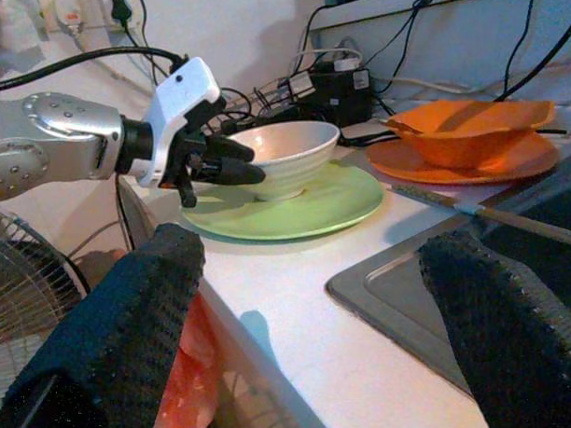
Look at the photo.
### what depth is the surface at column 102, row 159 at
Depth: 29.2 centimetres.

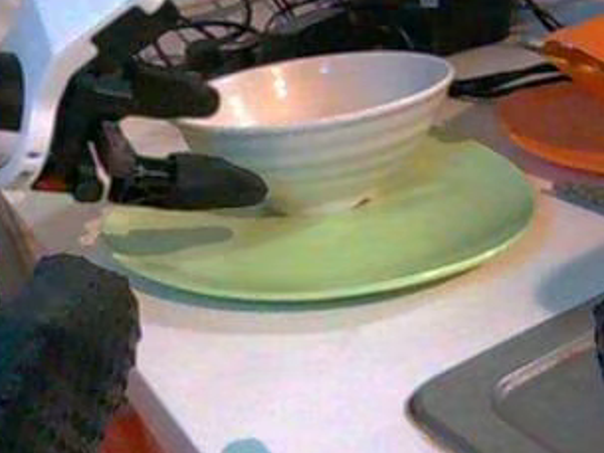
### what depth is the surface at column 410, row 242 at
Depth: 38.4 centimetres.

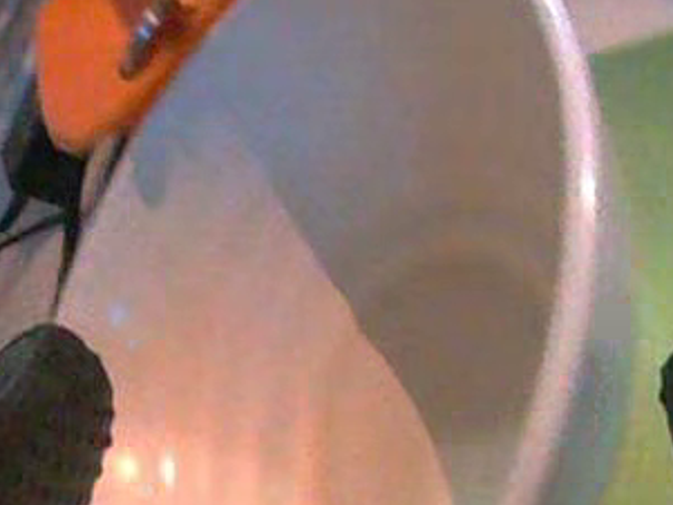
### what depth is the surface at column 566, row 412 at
Depth: 9.2 centimetres.

